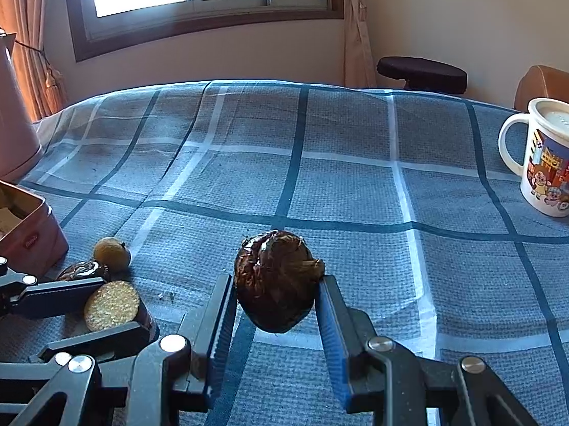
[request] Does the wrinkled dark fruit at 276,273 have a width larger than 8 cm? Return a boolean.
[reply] false
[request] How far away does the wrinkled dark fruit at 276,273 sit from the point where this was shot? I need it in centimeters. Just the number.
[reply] 10.8
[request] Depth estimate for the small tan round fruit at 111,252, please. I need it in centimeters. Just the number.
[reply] 19.7
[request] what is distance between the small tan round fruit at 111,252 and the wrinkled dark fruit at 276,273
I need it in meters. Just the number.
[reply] 0.145
